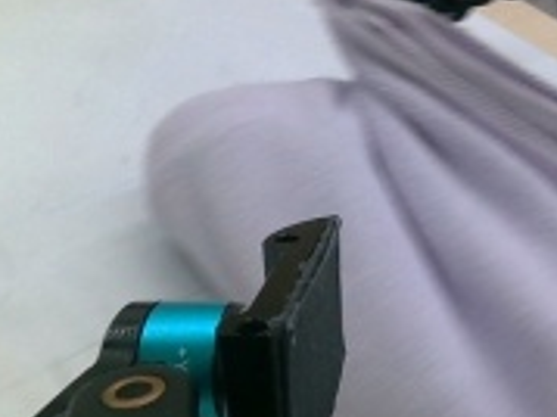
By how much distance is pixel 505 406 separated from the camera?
15.6 cm

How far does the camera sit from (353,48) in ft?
0.78

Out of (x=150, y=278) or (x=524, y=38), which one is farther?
(x=524, y=38)

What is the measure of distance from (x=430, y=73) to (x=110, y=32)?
183 mm

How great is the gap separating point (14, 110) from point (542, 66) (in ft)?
0.93

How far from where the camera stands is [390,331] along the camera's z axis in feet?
0.56

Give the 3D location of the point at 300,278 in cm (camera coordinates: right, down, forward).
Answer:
(0.3, 0.9, 8.6)

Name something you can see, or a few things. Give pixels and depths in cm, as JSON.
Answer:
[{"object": "towel", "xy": [468, 253], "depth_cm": 18.6}]

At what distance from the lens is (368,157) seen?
21.1 cm

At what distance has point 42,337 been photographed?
0.21m

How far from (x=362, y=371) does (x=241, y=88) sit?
10.6 cm

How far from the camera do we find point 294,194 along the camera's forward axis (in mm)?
203

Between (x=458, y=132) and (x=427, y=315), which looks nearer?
(x=427, y=315)

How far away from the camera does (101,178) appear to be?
0.27 m

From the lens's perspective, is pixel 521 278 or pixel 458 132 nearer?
pixel 521 278

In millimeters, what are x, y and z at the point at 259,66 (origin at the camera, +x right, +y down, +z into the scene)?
(-7, -70, 346)

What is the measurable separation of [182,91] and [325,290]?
0.24m

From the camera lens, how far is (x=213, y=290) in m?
0.23
